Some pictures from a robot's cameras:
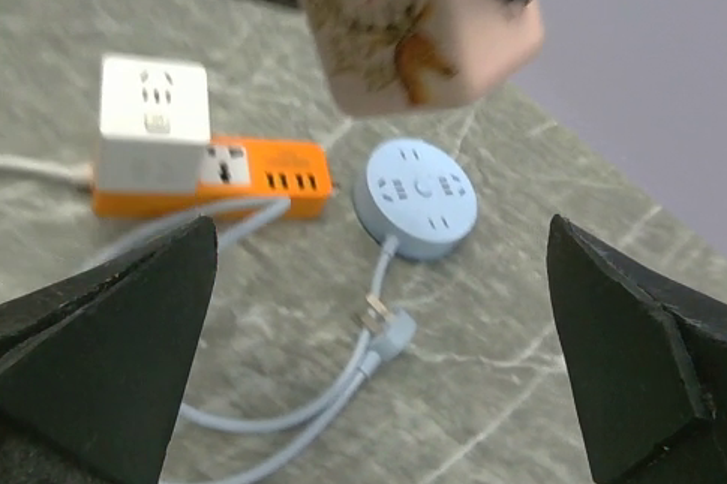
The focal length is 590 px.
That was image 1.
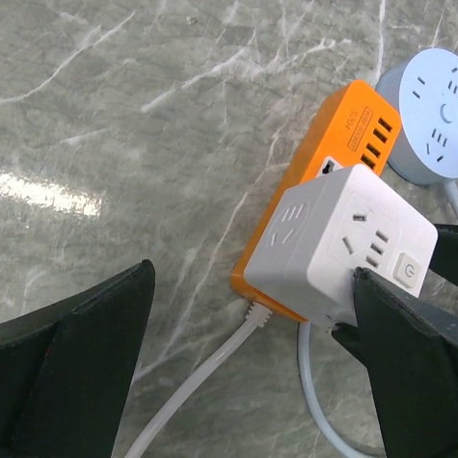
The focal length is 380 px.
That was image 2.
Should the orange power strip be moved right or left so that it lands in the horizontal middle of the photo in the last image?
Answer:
Left.
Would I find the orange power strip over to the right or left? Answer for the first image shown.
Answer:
Left.
